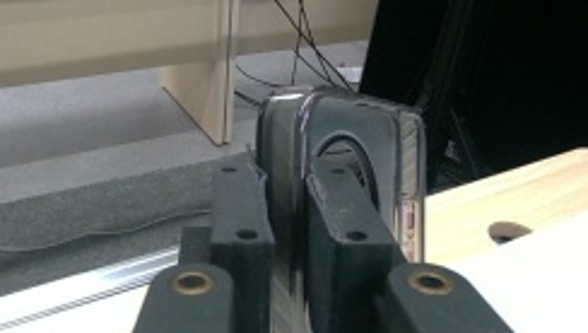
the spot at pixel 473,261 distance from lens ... 449 millimetres
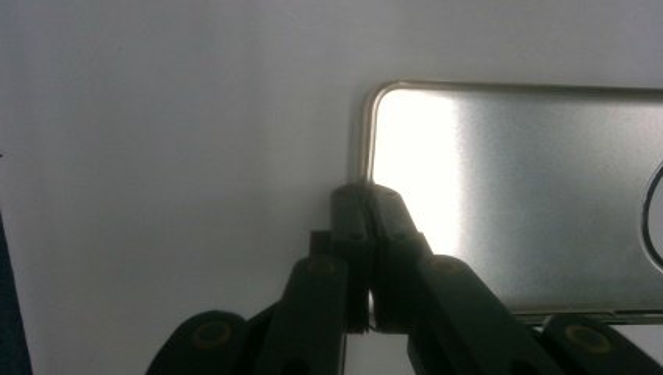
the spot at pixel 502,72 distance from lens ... 109 millimetres
